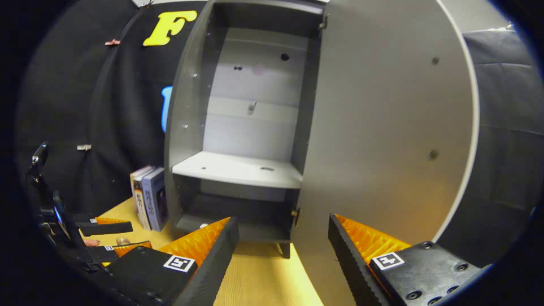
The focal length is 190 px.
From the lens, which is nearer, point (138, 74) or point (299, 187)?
point (299, 187)

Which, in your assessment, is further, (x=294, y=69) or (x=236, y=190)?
(x=236, y=190)

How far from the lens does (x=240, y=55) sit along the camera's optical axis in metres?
0.615

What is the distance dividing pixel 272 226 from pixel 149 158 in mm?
750

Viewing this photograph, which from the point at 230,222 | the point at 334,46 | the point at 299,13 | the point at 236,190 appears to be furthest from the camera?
the point at 236,190

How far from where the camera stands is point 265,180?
450 mm

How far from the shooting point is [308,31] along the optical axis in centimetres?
55.3

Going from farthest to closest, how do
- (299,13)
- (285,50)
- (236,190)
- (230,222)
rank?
(236,190) > (285,50) > (299,13) > (230,222)

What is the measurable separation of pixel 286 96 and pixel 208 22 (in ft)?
1.392

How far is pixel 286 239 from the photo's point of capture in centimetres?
52.9

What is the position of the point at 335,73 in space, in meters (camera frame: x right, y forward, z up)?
(0.136, 0.335, 0.192)

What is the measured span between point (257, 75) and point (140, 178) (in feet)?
1.981

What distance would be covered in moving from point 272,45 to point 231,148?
50.7 cm

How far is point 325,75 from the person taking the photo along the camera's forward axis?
15.14 inches

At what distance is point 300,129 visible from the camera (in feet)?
1.991

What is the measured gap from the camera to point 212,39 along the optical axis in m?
0.467

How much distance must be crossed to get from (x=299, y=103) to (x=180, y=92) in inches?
17.41

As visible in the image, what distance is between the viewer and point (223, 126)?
662 mm

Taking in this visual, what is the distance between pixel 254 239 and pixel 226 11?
0.868 meters

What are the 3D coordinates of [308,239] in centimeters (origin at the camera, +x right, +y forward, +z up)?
(8.6, 39.2, -24.3)

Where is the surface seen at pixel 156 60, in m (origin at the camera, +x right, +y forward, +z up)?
(-0.659, 0.722, 0.561)

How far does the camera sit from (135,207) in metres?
0.510

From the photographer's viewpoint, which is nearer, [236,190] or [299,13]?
[299,13]
